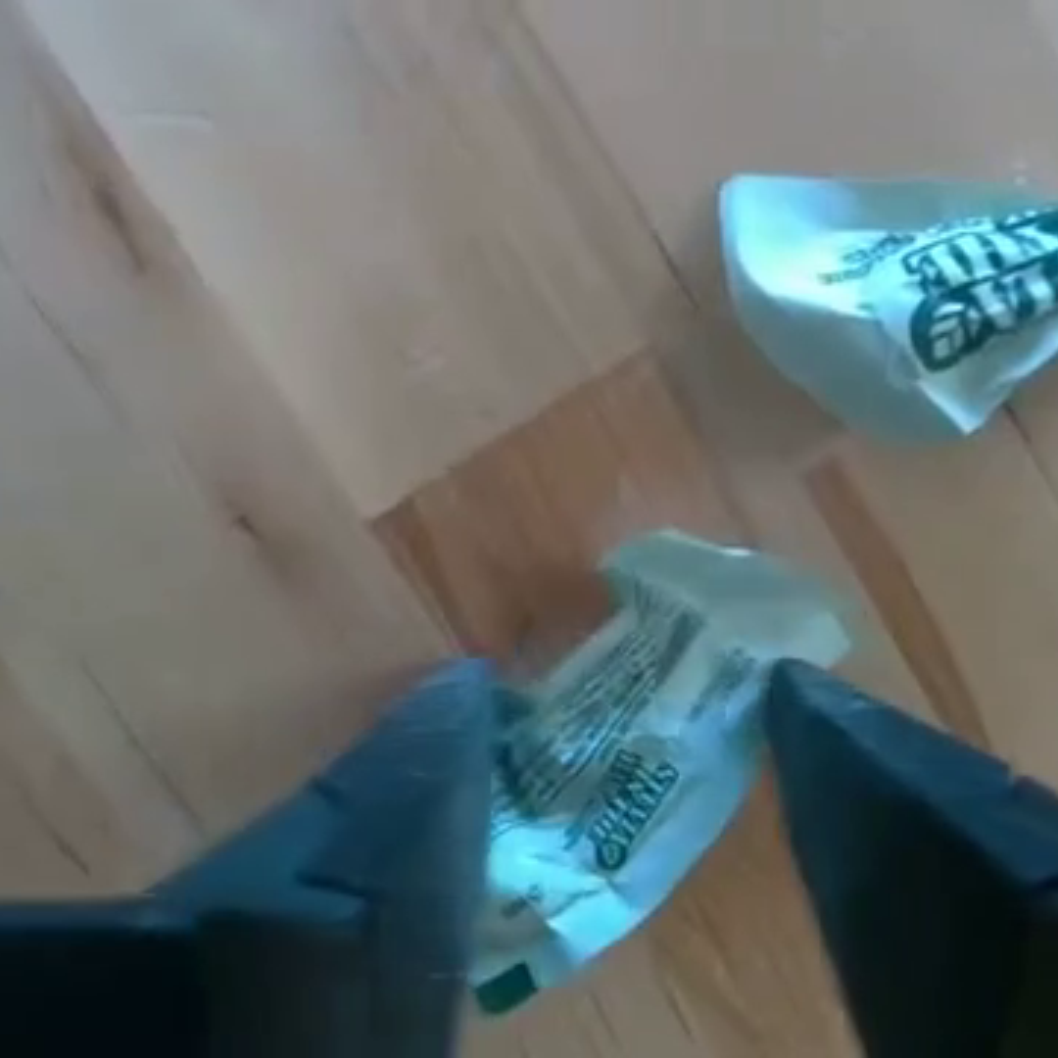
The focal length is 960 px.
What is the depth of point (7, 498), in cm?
10.0
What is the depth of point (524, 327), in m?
0.10
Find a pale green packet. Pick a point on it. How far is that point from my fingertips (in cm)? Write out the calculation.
Where the fingertips would meet: pixel (641, 695), depth ~ 10.9 cm
Pale green packet: pixel (627, 765), depth ~ 9.6 cm
Forward = object depth - fingertip depth = 9.6 - 10.9 = -1.3 cm
Right of the fingertips ~ -0.3 cm
Down from the fingertips ~ 0.5 cm
Distance = sqrt(forward**2 + right**2 + down**2) = sqrt((-1.3)**2 + (-0.3)**2 + 0.5**2) = 1.4 cm
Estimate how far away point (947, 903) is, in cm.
6.7
